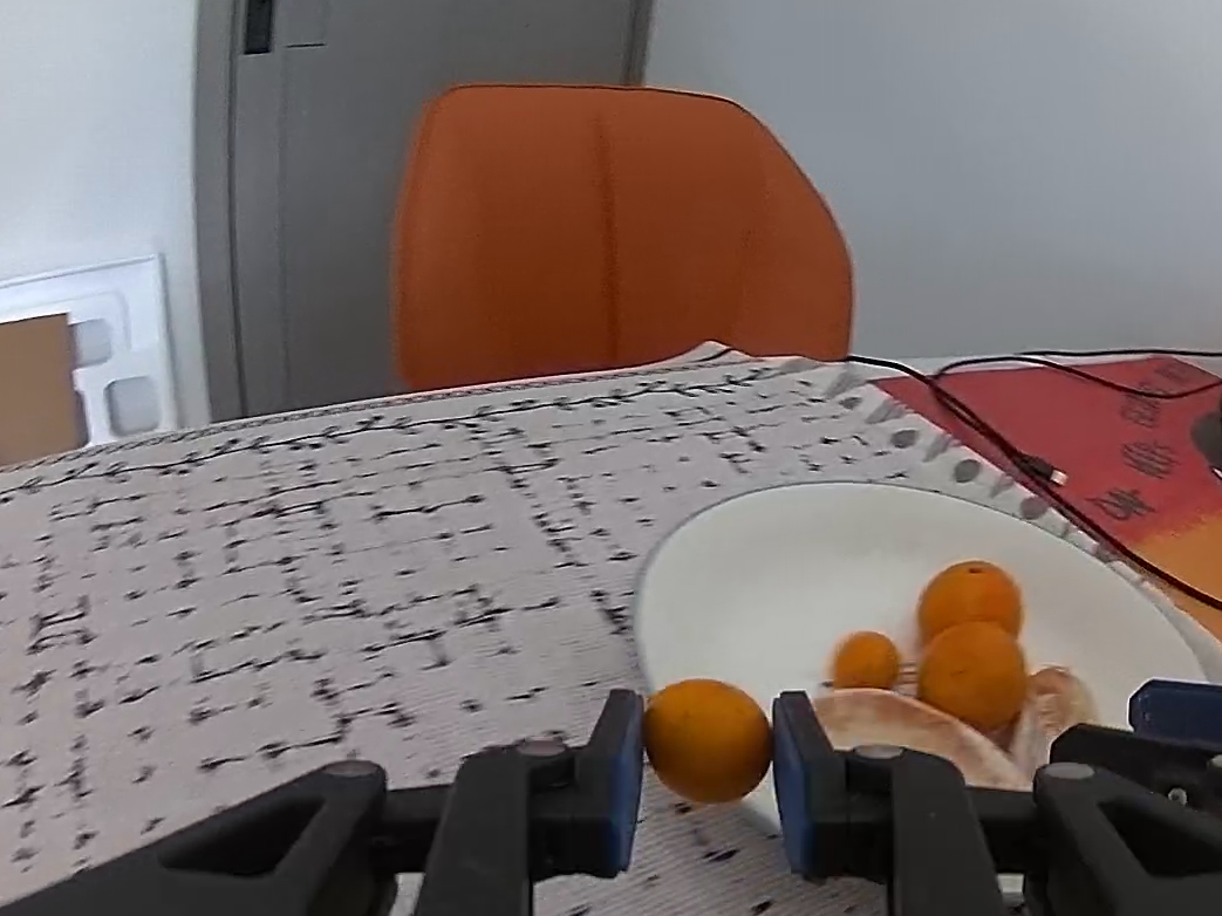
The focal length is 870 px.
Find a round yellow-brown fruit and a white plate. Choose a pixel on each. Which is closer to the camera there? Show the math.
Round yellow-brown fruit: pixel (705, 730), depth ~ 14.0 cm
White plate: pixel (751, 599), depth ~ 31.6 cm
Comparison: 14.0 < 31.6
Closer: round yellow-brown fruit
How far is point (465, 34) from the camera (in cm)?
140.1
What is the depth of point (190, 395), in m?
1.429
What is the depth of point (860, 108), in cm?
118.1
